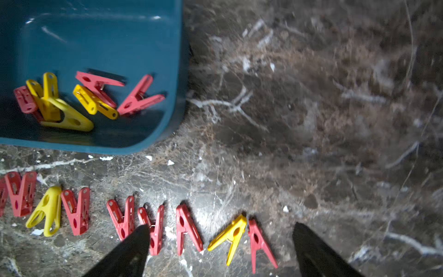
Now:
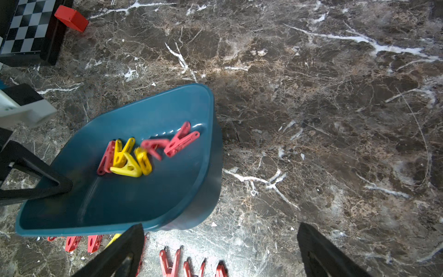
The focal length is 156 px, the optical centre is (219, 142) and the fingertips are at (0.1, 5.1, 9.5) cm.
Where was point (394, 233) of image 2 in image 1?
[367, 142]
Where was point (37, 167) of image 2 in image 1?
out of view
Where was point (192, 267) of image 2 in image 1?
[150, 212]
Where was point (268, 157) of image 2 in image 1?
[231, 72]
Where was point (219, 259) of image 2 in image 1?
[180, 199]
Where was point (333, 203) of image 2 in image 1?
[306, 119]
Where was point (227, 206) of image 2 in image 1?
[184, 139]
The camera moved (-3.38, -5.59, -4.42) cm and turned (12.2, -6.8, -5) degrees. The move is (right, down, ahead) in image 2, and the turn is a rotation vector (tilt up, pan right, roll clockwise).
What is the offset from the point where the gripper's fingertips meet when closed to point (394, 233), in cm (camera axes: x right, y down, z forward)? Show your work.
Match in image 1: (367, 142)
Lens distortion: small, but non-square pixels can throw off triangulation
Depth by eye ~ 19.5 cm
Right of the camera ~ 22.1 cm
Down from the camera ~ 10.7 cm
From the fingertips = (right, down, depth) - fingertips = (22.1, 10.7, 19.5) - (0.1, 5.1, 9.5) = (22.0, 5.6, 10.0) cm
Between the fingers? no
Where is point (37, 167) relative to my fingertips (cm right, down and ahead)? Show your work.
Match in image 1: out of view, so can't triangulate
Depth by eye ~ 19.1 cm
Right of the camera ~ -22.5 cm
Down from the camera ~ 2.8 cm
From the fingertips = (right, down, depth) - fingertips = (-22.5, 2.8, 19.1) - (0.1, 5.1, 9.5) = (-22.6, -2.3, 9.6) cm
Between the fingers? no
